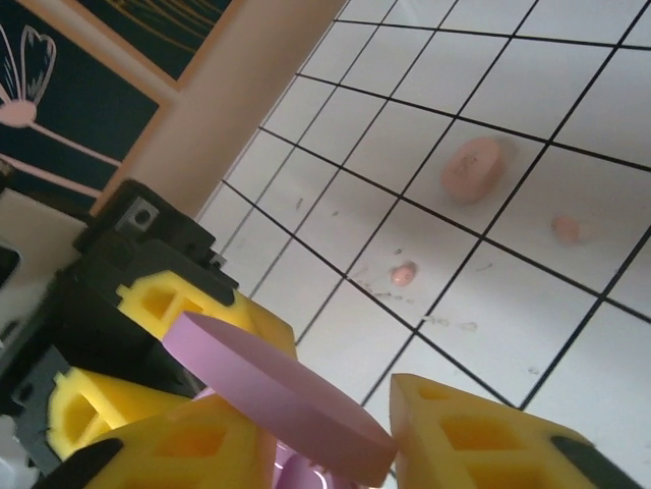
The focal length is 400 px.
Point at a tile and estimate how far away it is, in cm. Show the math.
Location: (608, 203)
Endpoints: (525, 183), (638, 239)
Span in pixels = √((638 − 525)² + (239 − 183)²) = 126 px
Physical span ≈ 9.2 cm
Depth = focal length × physical span ÷ span in pixels = 400 × 9.2 ÷ 126 = 29.2 cm
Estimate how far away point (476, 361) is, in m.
0.31
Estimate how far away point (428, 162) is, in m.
0.41
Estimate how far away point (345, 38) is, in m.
0.58
